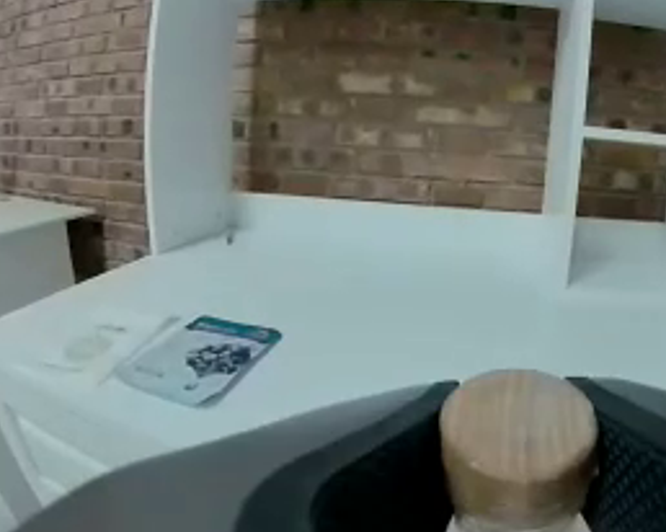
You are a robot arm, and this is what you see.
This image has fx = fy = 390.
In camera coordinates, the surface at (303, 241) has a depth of 83.0 centimeters.
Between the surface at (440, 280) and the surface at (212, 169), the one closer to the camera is the surface at (440, 280).
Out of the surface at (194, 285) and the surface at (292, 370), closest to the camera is the surface at (292, 370).
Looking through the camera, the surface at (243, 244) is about 81.6 centimeters away.
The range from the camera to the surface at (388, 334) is 45.7 centimeters.
